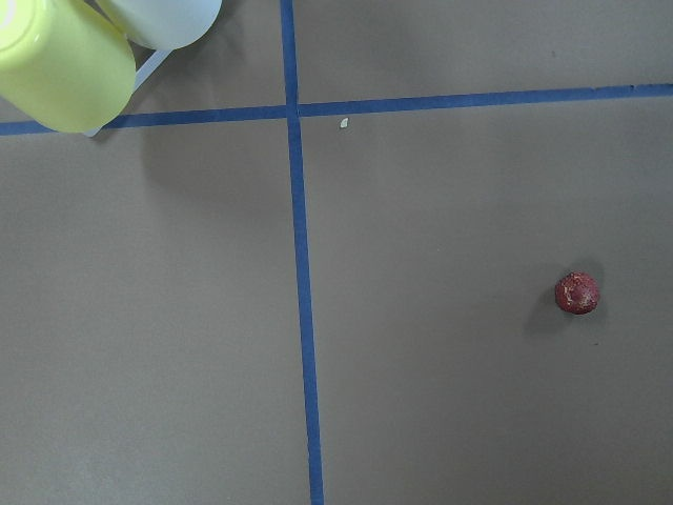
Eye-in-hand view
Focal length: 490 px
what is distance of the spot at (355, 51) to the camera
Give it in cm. approx. 37.7 cm
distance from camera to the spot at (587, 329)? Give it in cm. approx. 37.9 cm
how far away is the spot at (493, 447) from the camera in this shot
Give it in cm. approx. 37.8 cm
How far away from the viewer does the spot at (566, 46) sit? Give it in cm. approx. 37.8 cm
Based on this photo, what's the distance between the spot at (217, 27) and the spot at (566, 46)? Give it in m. approx. 0.270 m
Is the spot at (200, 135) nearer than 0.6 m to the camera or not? yes
